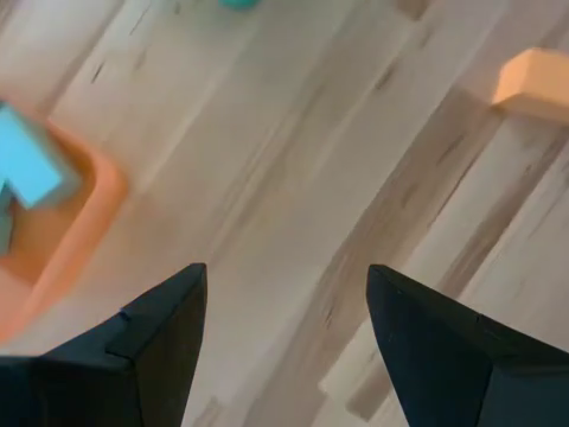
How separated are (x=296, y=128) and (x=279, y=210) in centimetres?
5.8

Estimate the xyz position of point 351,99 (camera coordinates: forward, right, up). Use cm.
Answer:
(27.2, 4.6, 8.0)

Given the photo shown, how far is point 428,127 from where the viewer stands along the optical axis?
274mm

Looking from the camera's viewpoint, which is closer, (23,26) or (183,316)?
(183,316)

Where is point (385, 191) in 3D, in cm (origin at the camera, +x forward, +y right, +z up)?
(27.3, 7.0, 1.5)

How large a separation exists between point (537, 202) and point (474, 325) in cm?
24.9

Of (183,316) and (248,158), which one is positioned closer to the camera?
(183,316)

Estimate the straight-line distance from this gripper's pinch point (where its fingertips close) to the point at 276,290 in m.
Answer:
0.164

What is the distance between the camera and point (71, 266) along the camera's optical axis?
26.3 centimetres

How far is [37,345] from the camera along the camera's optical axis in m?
0.262

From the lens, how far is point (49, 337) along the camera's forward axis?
262mm

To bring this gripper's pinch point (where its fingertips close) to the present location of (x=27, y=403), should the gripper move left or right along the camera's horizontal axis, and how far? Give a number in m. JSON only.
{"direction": "left", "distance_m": 0.026}

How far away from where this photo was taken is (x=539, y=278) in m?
0.277

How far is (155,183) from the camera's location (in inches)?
10.46

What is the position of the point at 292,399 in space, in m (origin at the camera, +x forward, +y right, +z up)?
(0.271, 0.005, -0.131)

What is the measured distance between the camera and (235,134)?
0.268m

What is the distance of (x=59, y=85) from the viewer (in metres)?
0.262

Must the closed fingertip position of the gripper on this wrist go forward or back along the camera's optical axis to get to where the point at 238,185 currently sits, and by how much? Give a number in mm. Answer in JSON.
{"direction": "forward", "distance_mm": 159}

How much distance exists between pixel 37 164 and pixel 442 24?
28.7cm

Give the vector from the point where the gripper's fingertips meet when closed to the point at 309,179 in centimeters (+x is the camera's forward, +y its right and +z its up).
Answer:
(16.1, 1.5, 4.4)

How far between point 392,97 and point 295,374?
8.09 inches

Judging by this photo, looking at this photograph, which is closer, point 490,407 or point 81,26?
point 490,407

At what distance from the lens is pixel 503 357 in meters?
0.063

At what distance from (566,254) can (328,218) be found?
0.548 ft

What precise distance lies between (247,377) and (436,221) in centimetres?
17.3
